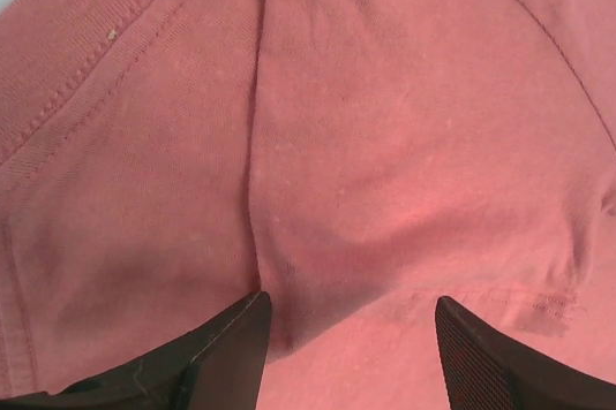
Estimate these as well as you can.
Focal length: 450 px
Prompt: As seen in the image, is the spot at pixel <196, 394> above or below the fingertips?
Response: below

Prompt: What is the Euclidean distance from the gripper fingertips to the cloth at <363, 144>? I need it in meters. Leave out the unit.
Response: 0.060

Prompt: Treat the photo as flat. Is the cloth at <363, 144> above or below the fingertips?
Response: above

